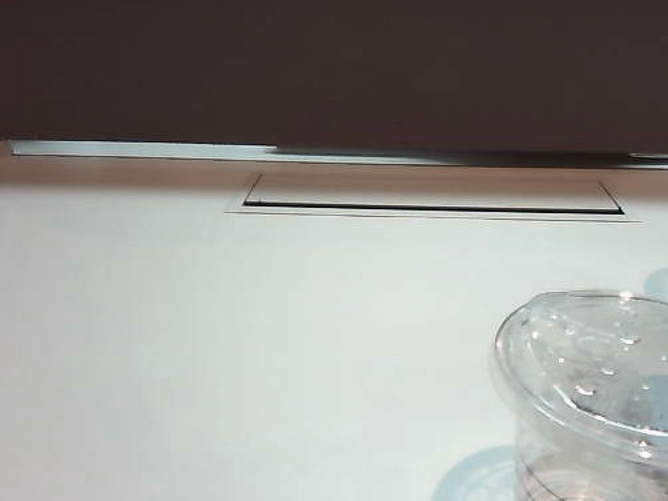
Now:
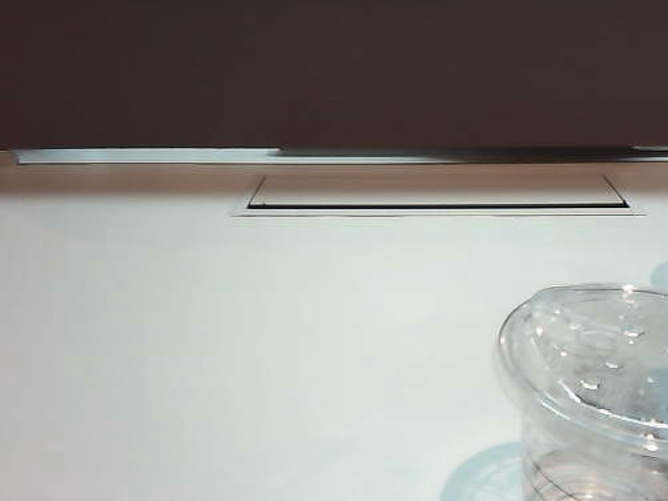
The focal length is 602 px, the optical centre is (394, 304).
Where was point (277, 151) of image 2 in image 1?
[274, 148]
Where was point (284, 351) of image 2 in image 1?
[278, 349]
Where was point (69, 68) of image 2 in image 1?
[68, 60]
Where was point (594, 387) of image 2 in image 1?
[589, 392]
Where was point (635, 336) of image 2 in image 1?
[630, 343]
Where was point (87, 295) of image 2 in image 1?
[80, 288]
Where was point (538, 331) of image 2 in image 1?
[534, 335]
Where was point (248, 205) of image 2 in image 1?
[244, 202]
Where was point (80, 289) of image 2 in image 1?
[74, 283]
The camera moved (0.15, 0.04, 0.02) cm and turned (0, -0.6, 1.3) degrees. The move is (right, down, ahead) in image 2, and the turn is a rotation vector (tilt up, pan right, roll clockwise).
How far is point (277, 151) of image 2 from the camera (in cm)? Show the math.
In image 1: (274, 148)
Lens distortion: small
Without the rotation = (274, 148) rotated by (0, 0.6, -1.3) degrees = (277, 151)
Parallax in x = 277 - 277 = 0 px, too small to triangulate
Depth by eye: about 74.8 cm
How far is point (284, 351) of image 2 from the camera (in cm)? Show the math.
In image 1: (278, 349)
Lens distortion: small
Without the rotation = (278, 349) rotated by (0, 0.6, -1.3) degrees = (286, 351)
Parallax in x = 286 - 284 = 2 px, too small to triangulate
Depth by eye: about 40.0 cm
